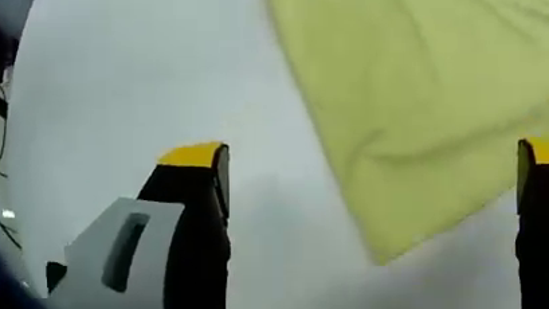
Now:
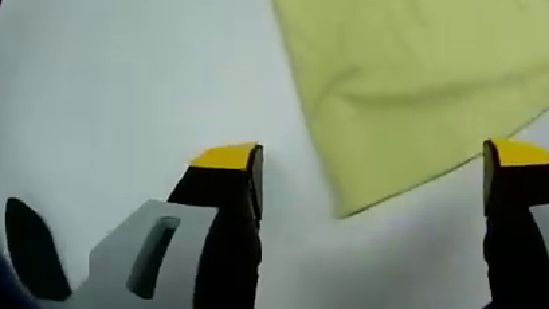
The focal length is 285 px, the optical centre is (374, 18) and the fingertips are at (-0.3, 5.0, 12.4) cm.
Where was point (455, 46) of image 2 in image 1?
[469, 93]
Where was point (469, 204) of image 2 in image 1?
[493, 232]
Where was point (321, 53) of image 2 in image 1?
[345, 119]
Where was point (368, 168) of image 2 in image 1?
[399, 219]
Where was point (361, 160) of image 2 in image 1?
[392, 213]
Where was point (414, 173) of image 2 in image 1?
[441, 218]
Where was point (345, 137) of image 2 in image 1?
[376, 195]
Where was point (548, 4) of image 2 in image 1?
out of view
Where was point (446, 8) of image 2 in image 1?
[457, 55]
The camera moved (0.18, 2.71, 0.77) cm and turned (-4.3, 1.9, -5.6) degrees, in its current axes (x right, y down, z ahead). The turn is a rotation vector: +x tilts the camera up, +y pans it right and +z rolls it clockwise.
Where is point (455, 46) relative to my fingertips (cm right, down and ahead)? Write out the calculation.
In image 1: (469, 93)
Lens distortion: too large to triangulate
Estimated depth ~ 19.2 cm
Right of the camera = (x - centre x) * depth / focal length = (455 - 374) * 19.2 / 285 = 5.5 cm
Down from the camera = (y - centre y) * depth / focal length = (46 - 18) * 19.2 / 285 = 1.9 cm
From the fingertips = (right, down, depth) - fingertips = (5.5, 1.9, 19.2) - (-0.3, 5.0, 12.4) = (5.8, -3.1, 6.8) cm
Between the fingers? no
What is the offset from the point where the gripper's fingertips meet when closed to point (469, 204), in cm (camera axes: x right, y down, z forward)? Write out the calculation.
In image 1: (493, 232)
Lens distortion: too large to triangulate
Estimated depth ~ 13.3 cm
Right of the camera ~ 5.5 cm
Down from the camera ~ 10.8 cm
From the fingertips = (right, down, depth) - fingertips = (5.5, 10.8, 13.3) - (-0.3, 5.0, 12.4) = (5.8, 5.8, 0.9) cm
Between the fingers? no
